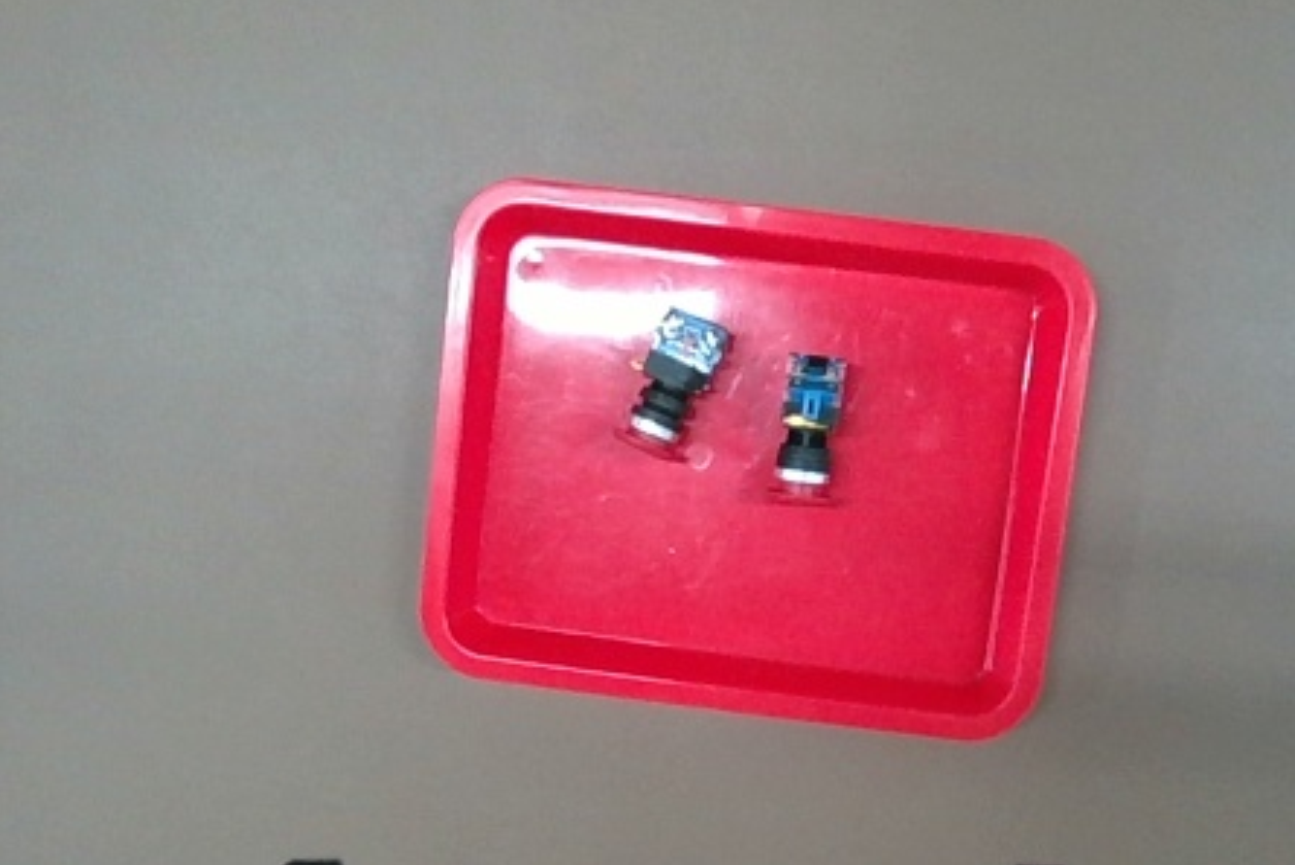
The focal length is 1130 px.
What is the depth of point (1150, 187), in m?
0.597
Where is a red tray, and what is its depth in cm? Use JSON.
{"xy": [598, 566], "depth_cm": 62.5}
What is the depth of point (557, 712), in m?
0.636
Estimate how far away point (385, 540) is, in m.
0.629
